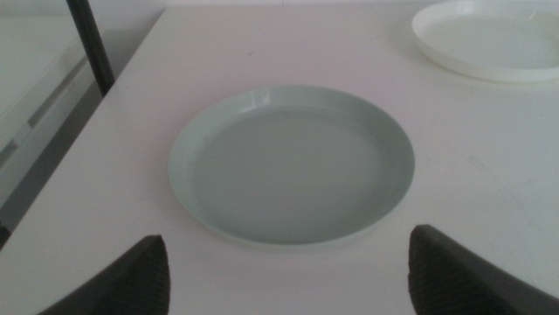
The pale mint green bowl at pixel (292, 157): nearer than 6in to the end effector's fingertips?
Nope
